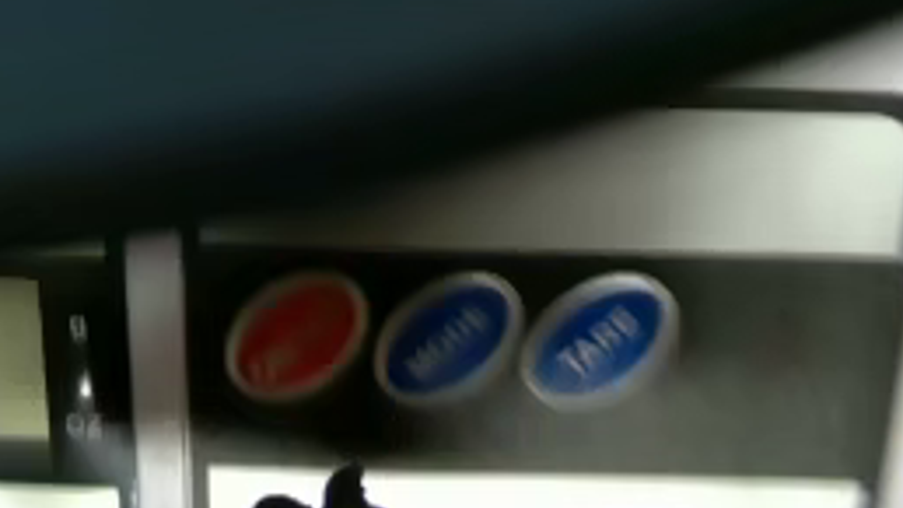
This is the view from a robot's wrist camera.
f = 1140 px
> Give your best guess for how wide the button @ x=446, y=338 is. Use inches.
I'd say 0.6 in.
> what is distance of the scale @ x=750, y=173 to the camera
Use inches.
Somewhere near 4.0 in.
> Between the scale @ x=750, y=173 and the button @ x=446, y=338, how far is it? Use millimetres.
roughly 31 mm
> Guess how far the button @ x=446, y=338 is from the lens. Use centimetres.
10.7 cm from the camera.
